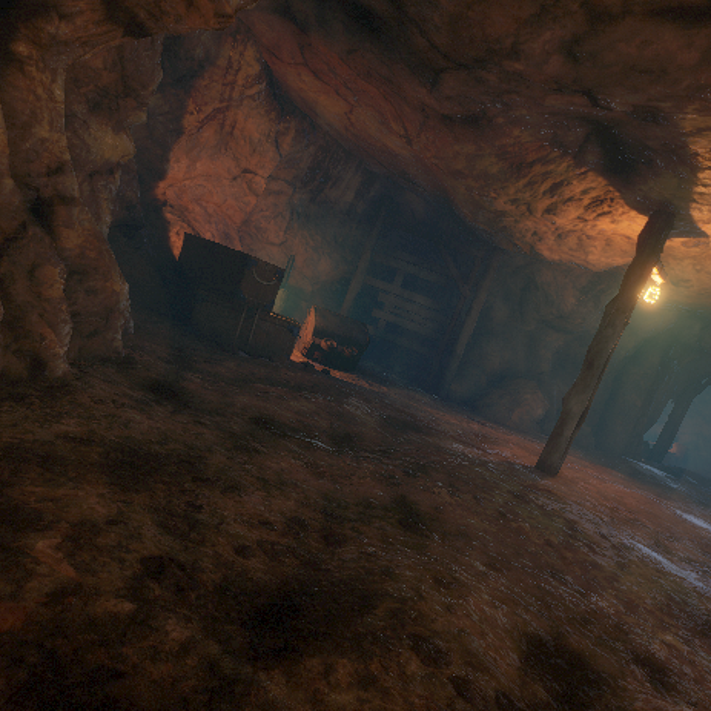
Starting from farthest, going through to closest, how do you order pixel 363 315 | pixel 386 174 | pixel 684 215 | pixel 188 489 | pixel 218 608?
pixel 363 315, pixel 386 174, pixel 684 215, pixel 188 489, pixel 218 608

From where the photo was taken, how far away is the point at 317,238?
14.9 metres

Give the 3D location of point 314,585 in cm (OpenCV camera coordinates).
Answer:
(-22, 123, 250)

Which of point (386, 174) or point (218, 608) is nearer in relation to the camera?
point (218, 608)

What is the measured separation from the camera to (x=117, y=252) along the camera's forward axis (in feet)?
32.9

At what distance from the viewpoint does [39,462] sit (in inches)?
108

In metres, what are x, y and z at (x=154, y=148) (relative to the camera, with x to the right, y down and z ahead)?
(-4.16, -4.23, 10.80)

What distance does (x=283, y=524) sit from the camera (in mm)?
3190

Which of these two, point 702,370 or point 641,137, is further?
point 702,370

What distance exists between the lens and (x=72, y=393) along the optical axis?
13.1 feet

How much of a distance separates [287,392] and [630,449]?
15.4 metres

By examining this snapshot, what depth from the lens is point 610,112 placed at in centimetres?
627

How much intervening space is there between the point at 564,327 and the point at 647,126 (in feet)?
29.8

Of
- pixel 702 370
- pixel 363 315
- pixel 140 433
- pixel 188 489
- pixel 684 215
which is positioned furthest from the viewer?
pixel 702 370

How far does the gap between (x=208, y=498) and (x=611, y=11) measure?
204 inches

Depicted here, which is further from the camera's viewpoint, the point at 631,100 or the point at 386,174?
the point at 386,174

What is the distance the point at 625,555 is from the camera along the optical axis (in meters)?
5.02

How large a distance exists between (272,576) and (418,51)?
20.3ft

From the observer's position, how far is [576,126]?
7.16 m

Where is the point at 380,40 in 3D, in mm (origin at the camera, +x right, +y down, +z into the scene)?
(325, -4016, 6832)

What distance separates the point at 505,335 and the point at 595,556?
38.3 feet

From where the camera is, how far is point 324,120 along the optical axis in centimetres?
1195

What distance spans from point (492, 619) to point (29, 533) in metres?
2.41
